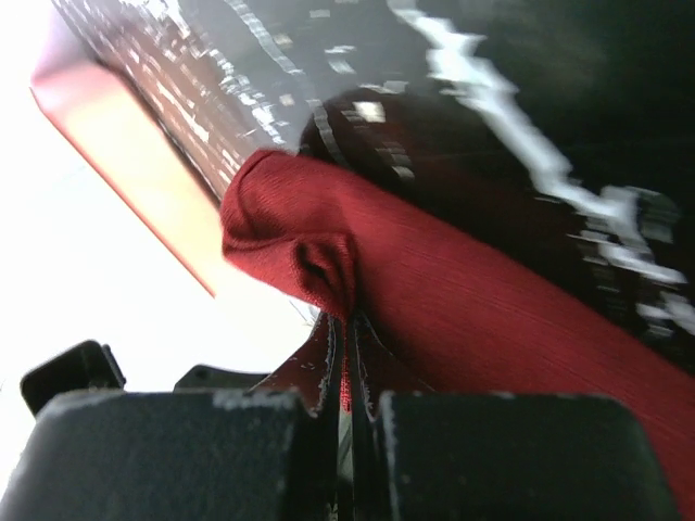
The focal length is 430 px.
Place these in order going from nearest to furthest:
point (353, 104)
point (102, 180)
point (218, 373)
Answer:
point (353, 104) < point (218, 373) < point (102, 180)

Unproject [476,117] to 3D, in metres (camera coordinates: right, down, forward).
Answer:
(0.023, -0.028, 0.080)

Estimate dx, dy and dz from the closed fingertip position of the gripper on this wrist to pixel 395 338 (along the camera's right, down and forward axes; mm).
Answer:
(14, 1, -30)

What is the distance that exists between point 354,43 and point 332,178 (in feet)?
0.136

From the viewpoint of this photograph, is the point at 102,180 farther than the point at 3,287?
No

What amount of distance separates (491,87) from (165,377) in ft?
2.373

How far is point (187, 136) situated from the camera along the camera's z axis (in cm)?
36.9

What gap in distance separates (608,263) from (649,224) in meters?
0.014

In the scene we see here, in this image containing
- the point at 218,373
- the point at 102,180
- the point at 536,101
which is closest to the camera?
the point at 536,101

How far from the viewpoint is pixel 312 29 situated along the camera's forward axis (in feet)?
0.339

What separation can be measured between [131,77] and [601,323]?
445mm

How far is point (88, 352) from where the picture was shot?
0.190 m

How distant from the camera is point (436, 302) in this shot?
0.106 m

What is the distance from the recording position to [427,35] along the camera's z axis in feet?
0.248

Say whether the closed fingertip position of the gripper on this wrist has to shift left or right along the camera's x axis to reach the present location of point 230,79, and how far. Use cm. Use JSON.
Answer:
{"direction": "left", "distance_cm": 4.9}

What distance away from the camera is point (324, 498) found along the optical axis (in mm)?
63

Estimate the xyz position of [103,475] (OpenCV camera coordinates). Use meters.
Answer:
(-0.018, 0.015, 0.030)

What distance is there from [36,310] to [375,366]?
0.765 metres

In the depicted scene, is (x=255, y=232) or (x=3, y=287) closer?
(x=255, y=232)

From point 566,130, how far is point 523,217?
2.5 cm

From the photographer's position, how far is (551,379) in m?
0.089

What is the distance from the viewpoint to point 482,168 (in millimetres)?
88

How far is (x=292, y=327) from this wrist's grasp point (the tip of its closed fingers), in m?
0.596

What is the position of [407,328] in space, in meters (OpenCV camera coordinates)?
(0.015, 0.017, 0.115)

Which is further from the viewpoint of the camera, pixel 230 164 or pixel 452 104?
pixel 230 164

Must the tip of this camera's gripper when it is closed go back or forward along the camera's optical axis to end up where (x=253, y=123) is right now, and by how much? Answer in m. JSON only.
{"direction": "forward", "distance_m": 0.042}

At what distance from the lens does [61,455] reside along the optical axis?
31mm
